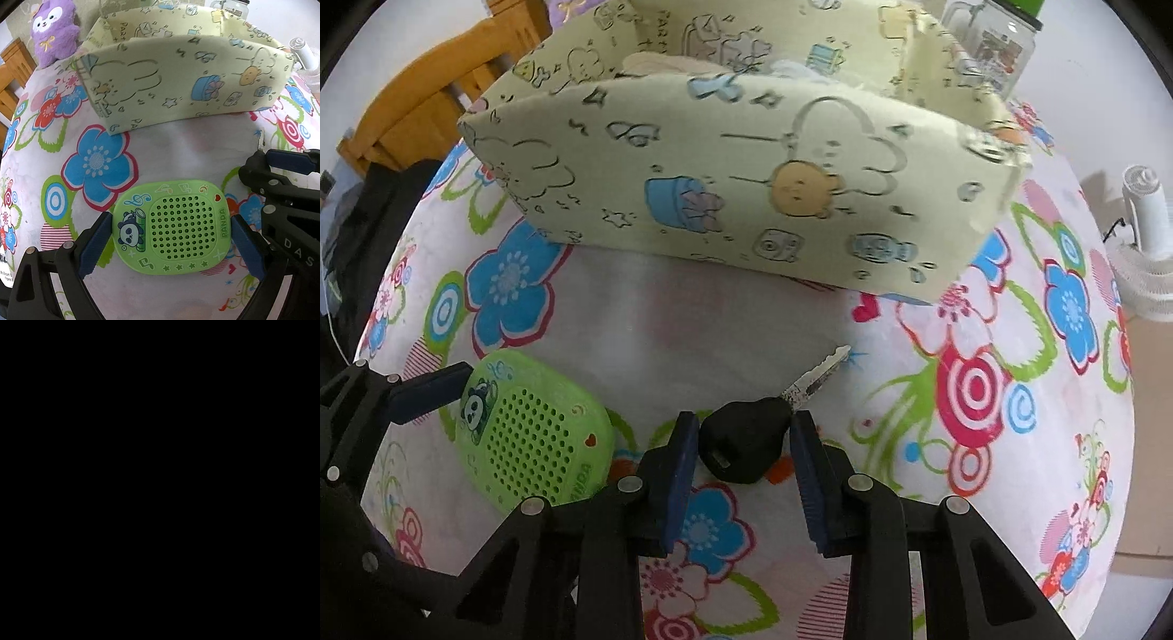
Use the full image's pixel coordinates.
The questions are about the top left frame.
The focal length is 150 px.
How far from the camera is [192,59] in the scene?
85 mm

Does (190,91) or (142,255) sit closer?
(142,255)

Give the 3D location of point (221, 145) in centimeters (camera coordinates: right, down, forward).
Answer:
(6.4, -1.5, 14.6)

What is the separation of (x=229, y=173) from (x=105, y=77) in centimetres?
13.4

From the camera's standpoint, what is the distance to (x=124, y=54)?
7.4 centimetres

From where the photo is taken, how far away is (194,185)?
4.33 inches

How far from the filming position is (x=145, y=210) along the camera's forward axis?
4.16 inches

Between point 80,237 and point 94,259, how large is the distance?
0.052 feet

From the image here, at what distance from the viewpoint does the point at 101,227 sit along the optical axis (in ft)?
0.294

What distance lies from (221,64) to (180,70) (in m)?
0.033

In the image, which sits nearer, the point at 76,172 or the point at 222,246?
the point at 222,246

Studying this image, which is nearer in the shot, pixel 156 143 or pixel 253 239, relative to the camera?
pixel 253 239

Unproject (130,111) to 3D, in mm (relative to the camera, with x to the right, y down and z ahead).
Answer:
(-26, -42, 125)

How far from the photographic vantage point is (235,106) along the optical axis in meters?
0.145

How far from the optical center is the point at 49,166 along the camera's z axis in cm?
14.6

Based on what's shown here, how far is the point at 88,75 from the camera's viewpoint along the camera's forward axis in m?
0.081

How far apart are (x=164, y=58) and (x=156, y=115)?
0.061 metres
